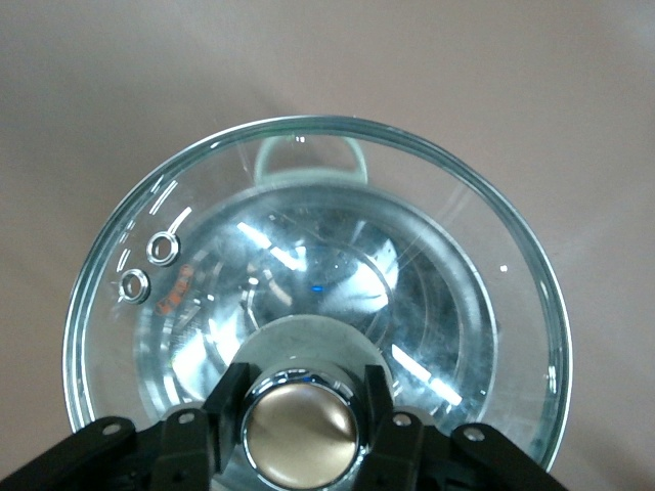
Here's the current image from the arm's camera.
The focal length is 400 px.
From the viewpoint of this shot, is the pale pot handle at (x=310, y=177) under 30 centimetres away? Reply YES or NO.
YES

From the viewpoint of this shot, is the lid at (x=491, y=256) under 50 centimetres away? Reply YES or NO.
YES

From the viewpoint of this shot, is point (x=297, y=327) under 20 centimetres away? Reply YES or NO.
YES

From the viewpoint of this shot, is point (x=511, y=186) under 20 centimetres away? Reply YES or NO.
NO

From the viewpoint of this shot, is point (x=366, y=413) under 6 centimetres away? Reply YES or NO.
NO

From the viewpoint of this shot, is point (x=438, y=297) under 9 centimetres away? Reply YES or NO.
NO

